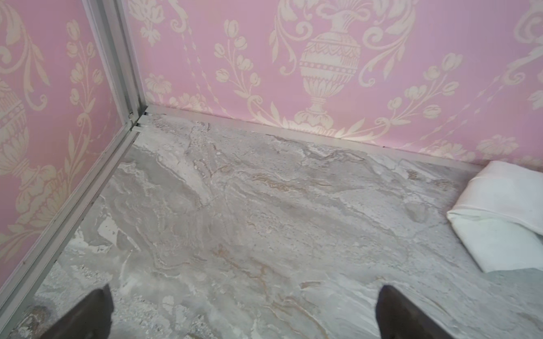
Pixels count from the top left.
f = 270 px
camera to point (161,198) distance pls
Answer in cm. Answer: Approximately 34.5 centimeters.
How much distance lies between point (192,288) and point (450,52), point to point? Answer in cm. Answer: ~40.9 centimeters
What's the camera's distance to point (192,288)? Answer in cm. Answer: 28.7 centimeters.
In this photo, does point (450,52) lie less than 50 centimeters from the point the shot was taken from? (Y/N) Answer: Y
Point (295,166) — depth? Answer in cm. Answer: Close to 41.0 centimeters.
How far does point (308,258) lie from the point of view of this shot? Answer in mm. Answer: Point (308,258) sits about 325 millimeters away.
